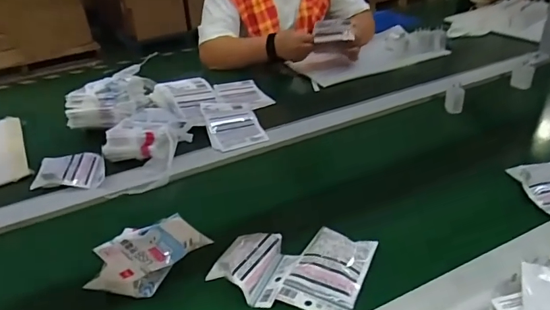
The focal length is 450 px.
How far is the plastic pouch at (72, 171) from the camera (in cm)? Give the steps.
Opposite edges: (37, 172), (105, 170)
Physical size ≈ 12.1 cm
Size in the image = √((105 - 37)² + (172 - 170)²) = 68 px
Distance from the camera = focal length · physical size / size in the image = 450 · 12.1 / 68 = 80.1 cm
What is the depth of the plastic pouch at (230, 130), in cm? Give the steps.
Opposite edges: (201, 103), (268, 139)
Physical size ≈ 15.5 cm
Size in the image = √((268 - 201)² + (139 - 103)²) = 76 px
Distance from the camera = focal length · physical size / size in the image = 450 · 15.5 / 76 = 91.8 cm
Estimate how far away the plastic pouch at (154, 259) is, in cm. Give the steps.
Opposite edges: (90, 289), (177, 213)
Physical size ≈ 15.9 cm
Size in the image = √((177 - 90)² + (289 - 213)²) = 116 px
Distance from the camera = focal length · physical size / size in the image = 450 · 15.9 / 116 = 61.7 cm
